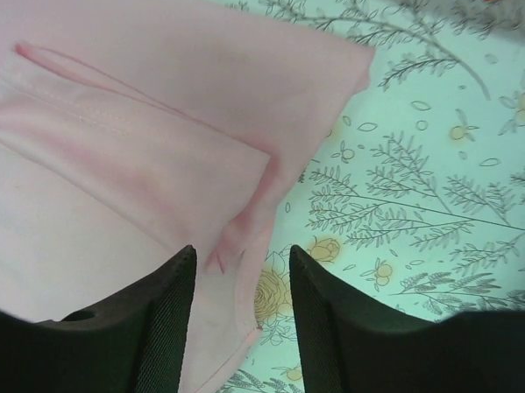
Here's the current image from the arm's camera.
gap fingertips the pink cloth seen at (93,178) (inches) = 4.6
